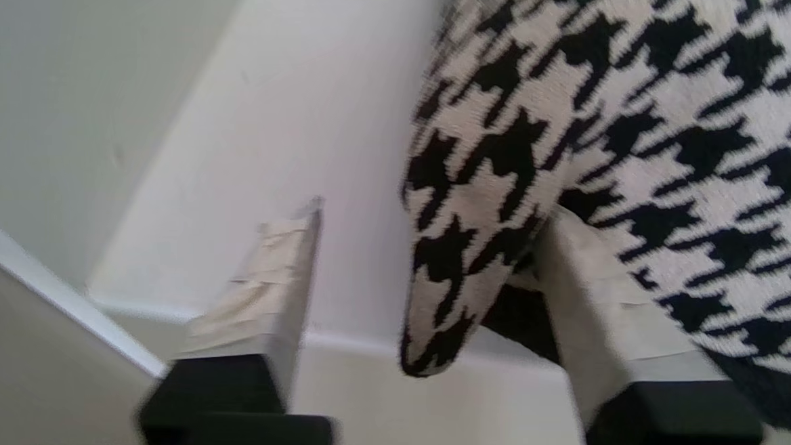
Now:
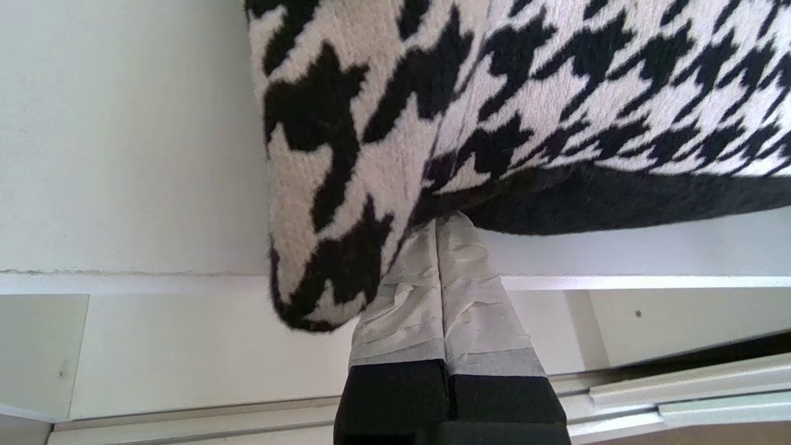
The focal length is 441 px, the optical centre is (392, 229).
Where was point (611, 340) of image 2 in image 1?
out of view
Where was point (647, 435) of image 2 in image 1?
out of view
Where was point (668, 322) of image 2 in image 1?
out of view
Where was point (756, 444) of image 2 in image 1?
out of view
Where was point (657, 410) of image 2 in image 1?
out of view
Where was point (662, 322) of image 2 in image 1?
out of view
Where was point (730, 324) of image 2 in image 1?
out of view
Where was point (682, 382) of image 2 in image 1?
out of view
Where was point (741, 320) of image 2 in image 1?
out of view
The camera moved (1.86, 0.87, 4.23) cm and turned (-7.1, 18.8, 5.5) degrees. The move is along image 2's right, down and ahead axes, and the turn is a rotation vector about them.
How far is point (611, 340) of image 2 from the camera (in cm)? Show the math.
Match in image 1: out of view, so can't triangulate
Depth ≈ 73.7 cm
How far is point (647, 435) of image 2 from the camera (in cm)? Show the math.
Match in image 1: out of view, so can't triangulate
Depth ≈ 79.6 cm
